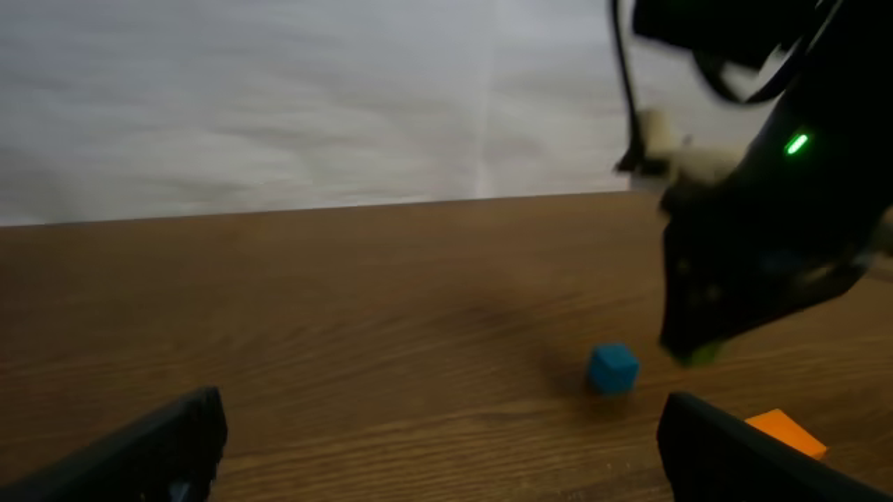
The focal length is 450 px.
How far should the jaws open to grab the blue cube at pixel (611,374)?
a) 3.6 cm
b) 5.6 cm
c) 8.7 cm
a
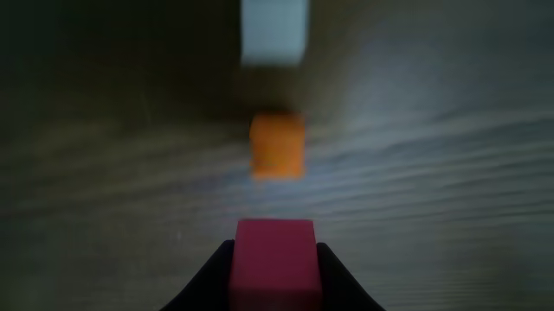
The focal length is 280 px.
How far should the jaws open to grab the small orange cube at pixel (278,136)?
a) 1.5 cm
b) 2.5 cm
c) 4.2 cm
b
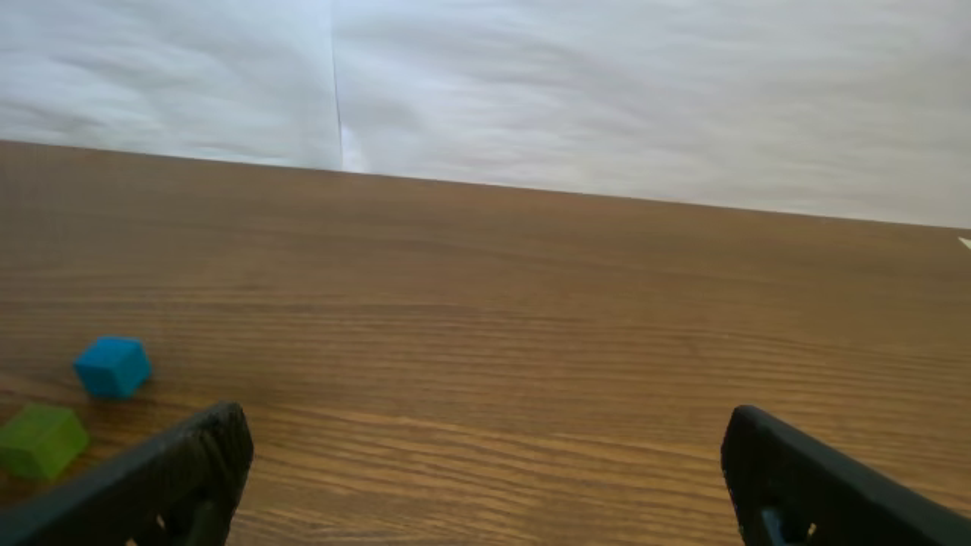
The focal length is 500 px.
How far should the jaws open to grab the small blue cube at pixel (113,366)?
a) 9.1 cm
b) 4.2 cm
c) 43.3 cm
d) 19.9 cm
b
